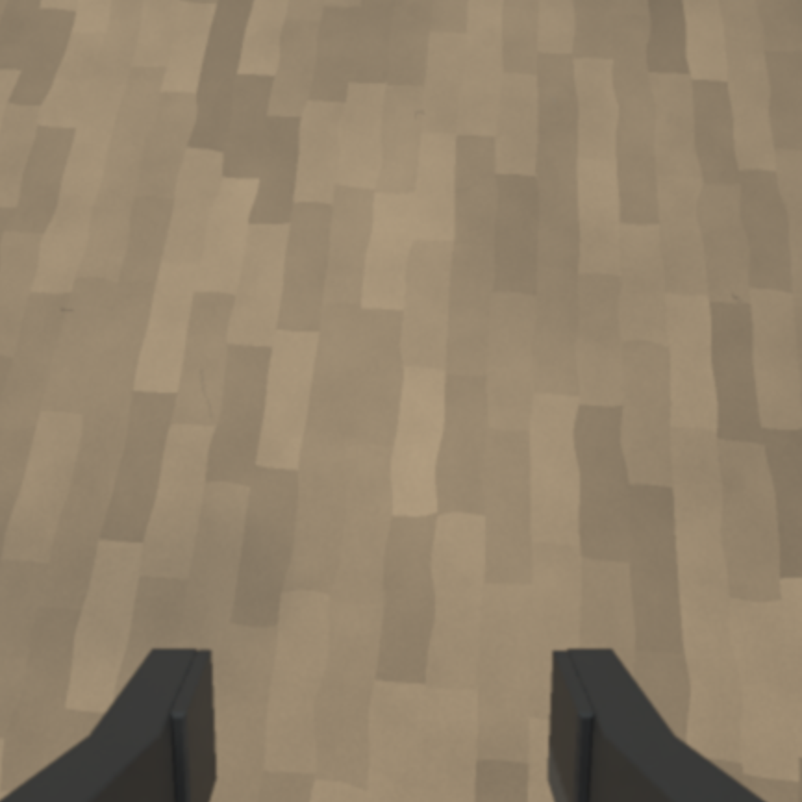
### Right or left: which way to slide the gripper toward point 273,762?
left

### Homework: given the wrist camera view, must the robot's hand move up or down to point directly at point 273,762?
down

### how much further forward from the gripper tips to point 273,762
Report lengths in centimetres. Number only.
6.0

